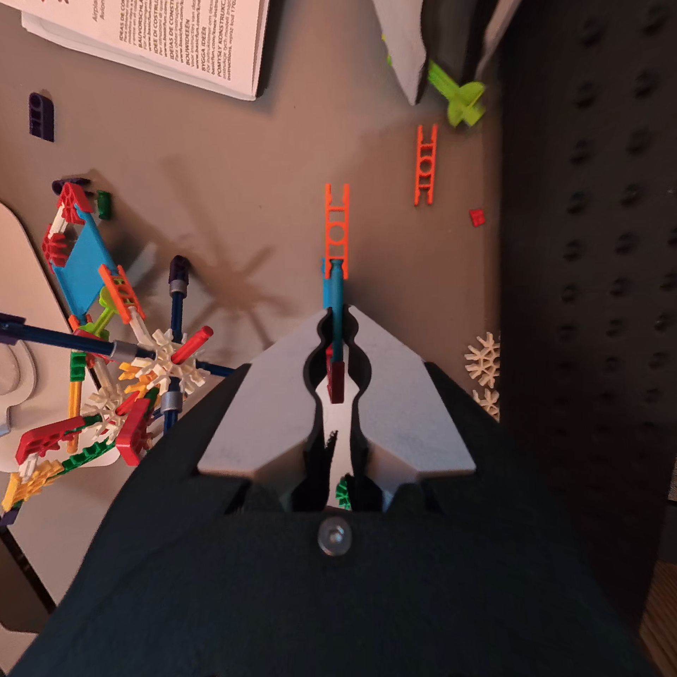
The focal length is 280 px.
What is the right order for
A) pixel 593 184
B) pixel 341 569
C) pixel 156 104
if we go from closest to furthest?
pixel 341 569 < pixel 593 184 < pixel 156 104

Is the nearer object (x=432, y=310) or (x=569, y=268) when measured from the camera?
(x=569, y=268)

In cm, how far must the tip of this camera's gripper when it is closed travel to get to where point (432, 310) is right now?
6.8

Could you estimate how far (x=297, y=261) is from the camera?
0.607 feet

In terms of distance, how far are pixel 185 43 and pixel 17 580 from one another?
572mm

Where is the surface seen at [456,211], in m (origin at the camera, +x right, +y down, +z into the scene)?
(0.068, -0.073, 0.164)

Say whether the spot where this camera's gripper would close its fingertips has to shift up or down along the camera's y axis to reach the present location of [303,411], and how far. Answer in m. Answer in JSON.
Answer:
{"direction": "down", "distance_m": 0.035}

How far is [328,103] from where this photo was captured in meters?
0.157

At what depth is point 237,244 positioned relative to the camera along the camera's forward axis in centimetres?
18.7

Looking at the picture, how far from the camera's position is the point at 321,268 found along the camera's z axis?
18.4cm

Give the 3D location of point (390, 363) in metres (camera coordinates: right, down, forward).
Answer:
(0.017, 0.008, 0.095)

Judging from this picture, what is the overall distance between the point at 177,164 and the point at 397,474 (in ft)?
0.694

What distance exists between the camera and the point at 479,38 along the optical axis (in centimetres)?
12.0

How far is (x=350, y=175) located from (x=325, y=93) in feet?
0.140

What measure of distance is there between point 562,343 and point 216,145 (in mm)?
232

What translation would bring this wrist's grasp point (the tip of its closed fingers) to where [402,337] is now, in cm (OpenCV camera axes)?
(4.3, 1.5, 3.9)

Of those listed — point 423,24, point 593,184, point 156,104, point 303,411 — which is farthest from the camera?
point 156,104

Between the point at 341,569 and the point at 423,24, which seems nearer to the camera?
the point at 341,569

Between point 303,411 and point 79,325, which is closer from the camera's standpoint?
point 303,411

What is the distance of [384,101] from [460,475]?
0.182 metres

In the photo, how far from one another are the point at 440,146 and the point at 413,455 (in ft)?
0.539

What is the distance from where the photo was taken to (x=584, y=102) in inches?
4.97

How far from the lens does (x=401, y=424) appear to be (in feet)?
0.242

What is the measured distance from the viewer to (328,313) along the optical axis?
4.89 inches

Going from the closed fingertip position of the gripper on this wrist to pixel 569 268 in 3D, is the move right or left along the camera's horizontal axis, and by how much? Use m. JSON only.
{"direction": "right", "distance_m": 0.119}

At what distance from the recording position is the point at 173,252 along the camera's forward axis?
0.194 meters

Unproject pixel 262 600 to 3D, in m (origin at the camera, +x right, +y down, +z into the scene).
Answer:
(-0.011, 0.039, 0.042)
